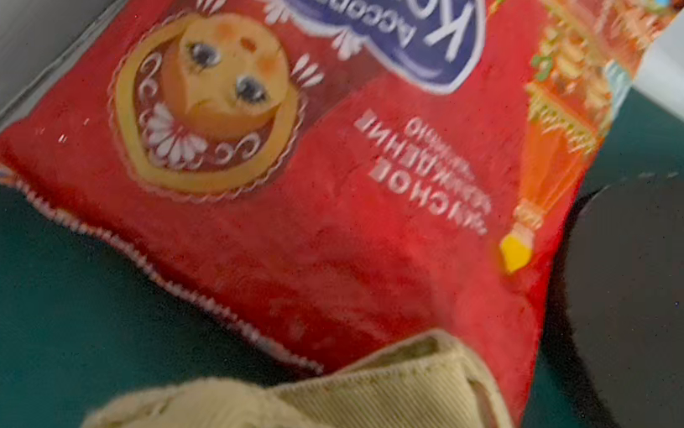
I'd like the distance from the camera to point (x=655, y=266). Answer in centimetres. Roughly 27.0 centimeters
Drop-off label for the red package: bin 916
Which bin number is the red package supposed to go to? It goes to bin 916.
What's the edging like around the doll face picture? A scalloped, lacy outline
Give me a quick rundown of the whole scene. A shiny red package with Cyrillic text and a nesting-doll illustration lies upside down to the camera on a dark teal surface. A round dark object sits to the right, and tan fabric-like material with stitching pokes in at the bottom. There are pale, greyish areas in the upper corners.
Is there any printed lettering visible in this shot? Yes, there is.
